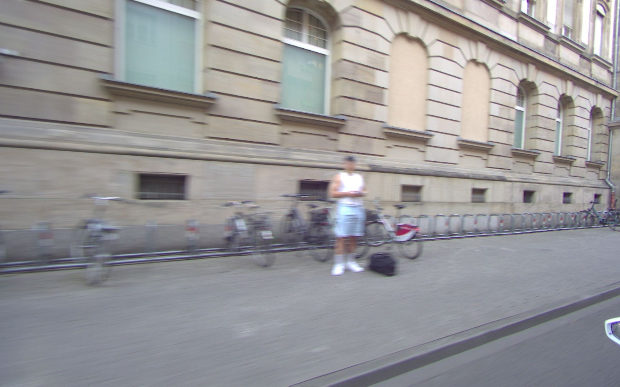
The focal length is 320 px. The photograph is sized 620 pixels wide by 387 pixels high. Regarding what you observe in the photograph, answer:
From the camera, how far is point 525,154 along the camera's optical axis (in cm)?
1330

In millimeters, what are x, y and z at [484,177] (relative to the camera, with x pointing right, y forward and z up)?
(6182, 11399, 616)

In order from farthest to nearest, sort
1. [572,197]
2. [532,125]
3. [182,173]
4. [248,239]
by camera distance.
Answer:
1. [572,197]
2. [532,125]
3. [182,173]
4. [248,239]

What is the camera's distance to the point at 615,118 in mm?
16907

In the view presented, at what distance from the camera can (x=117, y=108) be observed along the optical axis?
5845 millimetres

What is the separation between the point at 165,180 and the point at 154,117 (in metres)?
1.19

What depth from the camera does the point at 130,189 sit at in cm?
578

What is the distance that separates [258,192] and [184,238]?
1.78 metres

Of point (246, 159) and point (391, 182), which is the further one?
point (391, 182)

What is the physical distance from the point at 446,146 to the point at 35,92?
10556 millimetres

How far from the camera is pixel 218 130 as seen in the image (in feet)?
22.0

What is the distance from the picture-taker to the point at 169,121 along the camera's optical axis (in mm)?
6259

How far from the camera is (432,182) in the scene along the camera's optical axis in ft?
32.5

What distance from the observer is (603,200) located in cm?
1702

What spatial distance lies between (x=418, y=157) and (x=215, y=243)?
6.74 m

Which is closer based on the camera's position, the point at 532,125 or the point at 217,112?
the point at 217,112

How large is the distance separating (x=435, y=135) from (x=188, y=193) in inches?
307

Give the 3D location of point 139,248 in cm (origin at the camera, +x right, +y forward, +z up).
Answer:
(-312, 574, -92)

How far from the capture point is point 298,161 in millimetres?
7501

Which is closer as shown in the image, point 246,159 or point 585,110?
point 246,159

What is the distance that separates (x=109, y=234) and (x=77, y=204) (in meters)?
1.67

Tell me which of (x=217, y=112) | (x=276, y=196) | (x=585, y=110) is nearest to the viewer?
(x=217, y=112)

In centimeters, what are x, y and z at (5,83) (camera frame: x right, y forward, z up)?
(-485, 503, 172)
